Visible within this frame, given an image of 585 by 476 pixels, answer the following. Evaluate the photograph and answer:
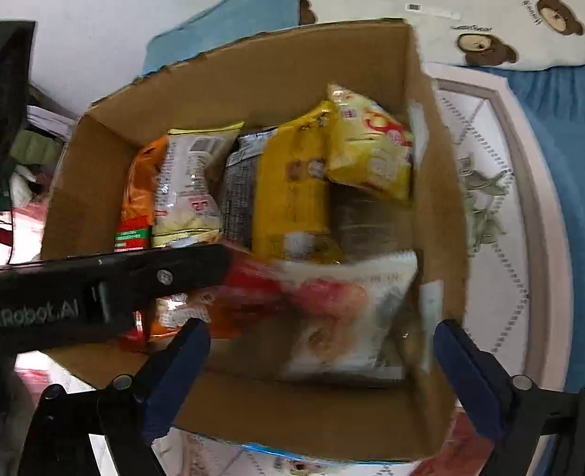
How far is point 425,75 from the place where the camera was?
126 millimetres

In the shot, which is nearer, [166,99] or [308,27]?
[308,27]

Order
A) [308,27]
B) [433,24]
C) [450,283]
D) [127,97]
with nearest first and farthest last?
[450,283] < [308,27] < [127,97] < [433,24]

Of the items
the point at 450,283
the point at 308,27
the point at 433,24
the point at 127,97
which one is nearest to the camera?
the point at 450,283

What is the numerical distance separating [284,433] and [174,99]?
10.30 inches

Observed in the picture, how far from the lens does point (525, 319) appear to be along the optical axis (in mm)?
153

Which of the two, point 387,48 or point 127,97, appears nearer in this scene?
point 387,48

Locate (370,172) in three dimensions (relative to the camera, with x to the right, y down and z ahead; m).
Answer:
(0.048, -0.041, 0.171)

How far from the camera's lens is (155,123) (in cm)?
25.7

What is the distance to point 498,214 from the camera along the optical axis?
18.1 centimetres

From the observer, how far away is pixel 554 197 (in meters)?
0.163

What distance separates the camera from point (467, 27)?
1.588 feet

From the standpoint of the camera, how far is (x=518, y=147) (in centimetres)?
19.1

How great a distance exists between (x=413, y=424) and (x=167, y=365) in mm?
109

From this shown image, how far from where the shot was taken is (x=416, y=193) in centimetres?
18.1

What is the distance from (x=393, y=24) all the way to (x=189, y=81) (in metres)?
0.162

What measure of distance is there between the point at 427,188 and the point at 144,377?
164 mm

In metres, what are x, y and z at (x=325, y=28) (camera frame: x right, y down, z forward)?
(0.018, -0.138, 0.153)

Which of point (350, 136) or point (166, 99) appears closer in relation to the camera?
point (350, 136)

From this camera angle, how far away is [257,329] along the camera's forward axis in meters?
0.213

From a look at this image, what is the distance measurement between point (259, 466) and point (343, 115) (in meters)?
0.299

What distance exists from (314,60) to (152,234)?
20.5 centimetres

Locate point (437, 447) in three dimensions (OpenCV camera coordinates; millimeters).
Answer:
(55, 84, 81)
